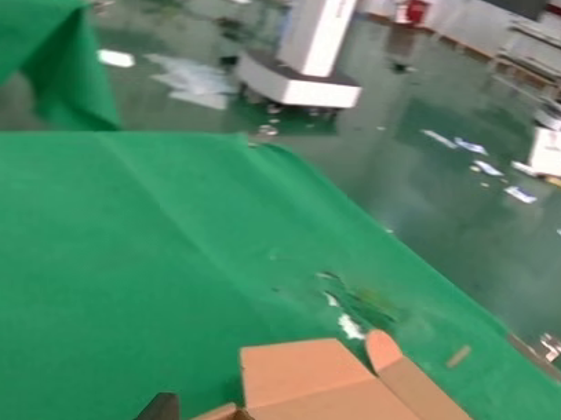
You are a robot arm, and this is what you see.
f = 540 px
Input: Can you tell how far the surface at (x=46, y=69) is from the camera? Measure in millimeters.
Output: Around 1345 mm.
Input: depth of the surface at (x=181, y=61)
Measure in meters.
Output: Somewhere near 3.491 m.
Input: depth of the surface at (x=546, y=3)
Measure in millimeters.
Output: About 5308 mm.
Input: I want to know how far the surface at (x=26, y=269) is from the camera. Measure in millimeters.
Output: Around 489 mm.
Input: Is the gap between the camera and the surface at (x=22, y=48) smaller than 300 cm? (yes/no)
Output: Yes
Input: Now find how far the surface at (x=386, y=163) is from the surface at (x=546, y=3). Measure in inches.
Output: 146.5 in or so.
